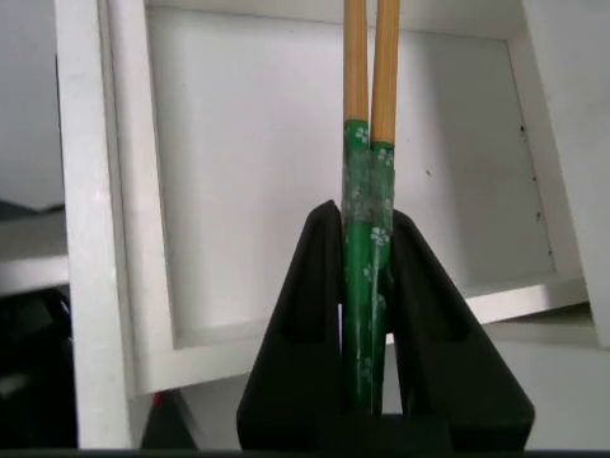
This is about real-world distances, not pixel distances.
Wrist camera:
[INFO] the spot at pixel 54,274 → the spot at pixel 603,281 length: 55 cm
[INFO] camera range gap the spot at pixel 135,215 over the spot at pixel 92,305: 4 cm
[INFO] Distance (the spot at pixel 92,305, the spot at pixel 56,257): 39 cm
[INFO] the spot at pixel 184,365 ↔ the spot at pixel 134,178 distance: 10 cm
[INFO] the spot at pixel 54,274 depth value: 50 cm
